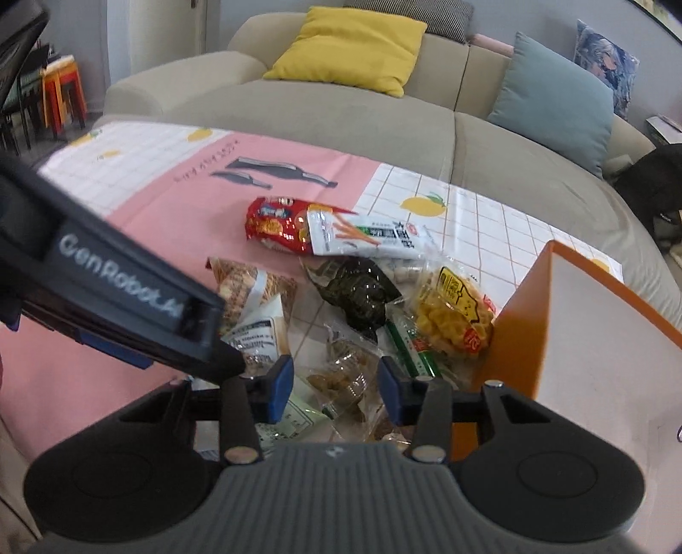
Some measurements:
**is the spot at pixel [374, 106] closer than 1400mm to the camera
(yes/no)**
Yes

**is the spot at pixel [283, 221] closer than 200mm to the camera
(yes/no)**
No

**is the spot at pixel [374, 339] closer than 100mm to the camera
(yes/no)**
No

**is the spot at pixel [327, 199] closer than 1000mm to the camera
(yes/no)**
Yes

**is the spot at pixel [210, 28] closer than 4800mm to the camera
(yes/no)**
Yes

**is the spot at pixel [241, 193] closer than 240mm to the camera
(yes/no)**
No

